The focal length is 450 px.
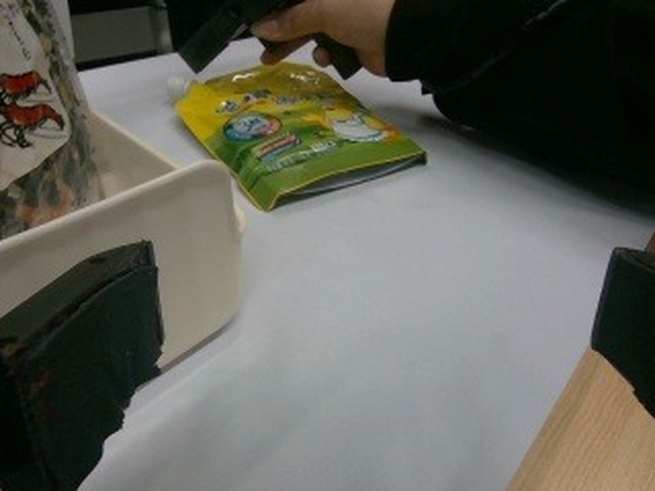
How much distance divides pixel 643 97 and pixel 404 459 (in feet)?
0.80

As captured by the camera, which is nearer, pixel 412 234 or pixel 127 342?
pixel 127 342

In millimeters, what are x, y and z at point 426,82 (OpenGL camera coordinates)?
(75, 123, -334)

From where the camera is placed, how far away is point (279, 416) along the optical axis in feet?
0.57

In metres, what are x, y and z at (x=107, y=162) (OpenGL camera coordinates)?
(-0.130, 0.049, -0.264)

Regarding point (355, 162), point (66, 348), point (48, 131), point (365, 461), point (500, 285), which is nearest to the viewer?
point (66, 348)

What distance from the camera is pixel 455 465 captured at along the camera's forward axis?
16.3 cm

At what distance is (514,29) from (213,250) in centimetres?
24.1

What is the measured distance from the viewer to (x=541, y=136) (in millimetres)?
313

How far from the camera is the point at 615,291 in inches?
3.27

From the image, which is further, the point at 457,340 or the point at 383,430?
the point at 457,340

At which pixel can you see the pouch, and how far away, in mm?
(301, 131), 318 mm

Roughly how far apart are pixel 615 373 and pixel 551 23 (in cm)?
20.6

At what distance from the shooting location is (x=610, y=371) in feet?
0.72

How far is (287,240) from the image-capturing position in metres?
0.26

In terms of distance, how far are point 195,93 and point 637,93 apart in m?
0.32

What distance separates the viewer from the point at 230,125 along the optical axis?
1.067 ft

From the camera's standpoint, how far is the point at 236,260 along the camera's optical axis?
0.18 meters
